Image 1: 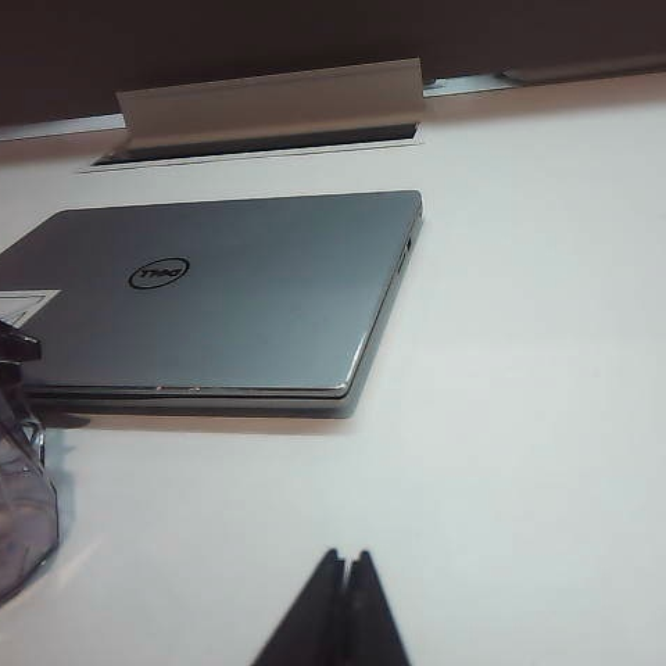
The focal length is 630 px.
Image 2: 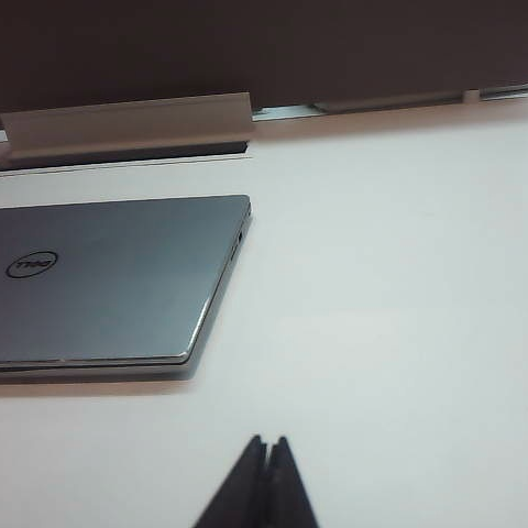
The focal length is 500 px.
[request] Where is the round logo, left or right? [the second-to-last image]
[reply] Left.
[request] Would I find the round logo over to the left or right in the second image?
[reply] Left.
